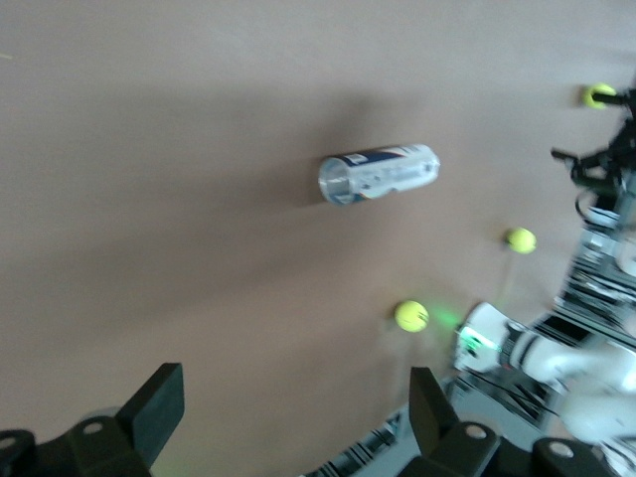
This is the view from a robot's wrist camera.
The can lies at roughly 591mm from the camera.
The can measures 74mm across.
